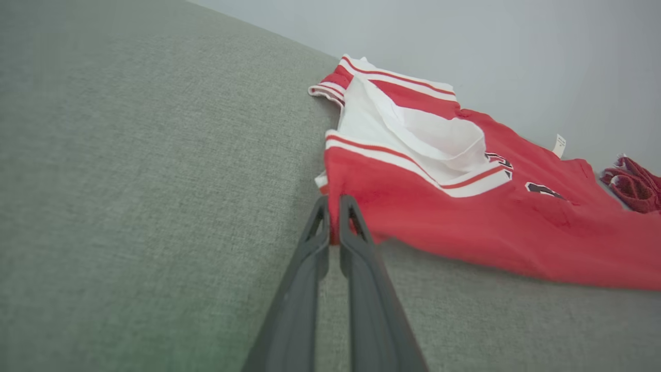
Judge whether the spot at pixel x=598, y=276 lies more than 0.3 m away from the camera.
no

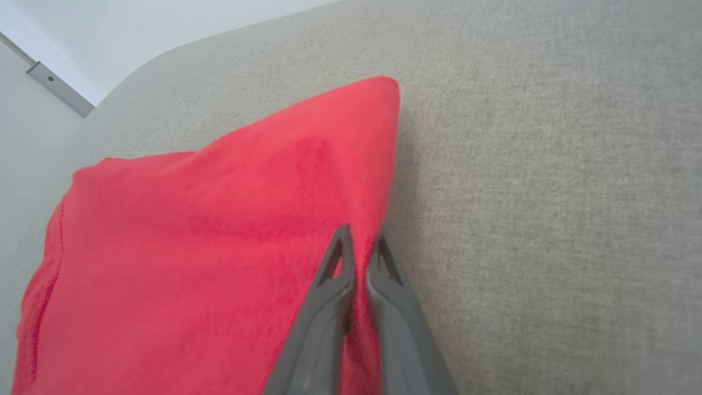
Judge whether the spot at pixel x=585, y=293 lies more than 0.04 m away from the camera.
yes

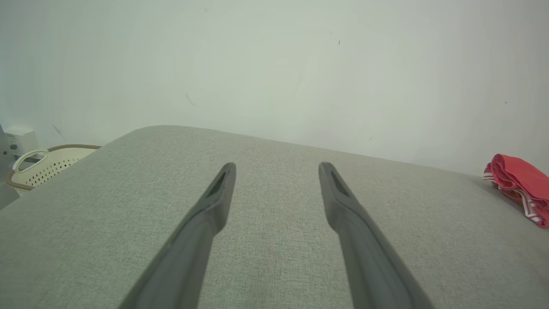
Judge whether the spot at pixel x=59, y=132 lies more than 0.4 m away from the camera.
yes

